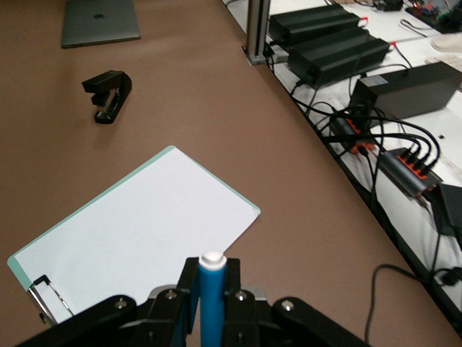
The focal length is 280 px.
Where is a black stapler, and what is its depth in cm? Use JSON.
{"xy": [111, 87], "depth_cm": 56.1}
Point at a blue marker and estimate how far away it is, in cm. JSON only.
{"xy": [212, 262], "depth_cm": 14.3}
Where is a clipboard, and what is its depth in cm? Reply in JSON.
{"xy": [125, 243], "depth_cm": 41.0}
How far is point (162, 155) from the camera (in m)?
0.52
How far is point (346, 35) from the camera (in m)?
0.73
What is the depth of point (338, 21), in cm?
77.8
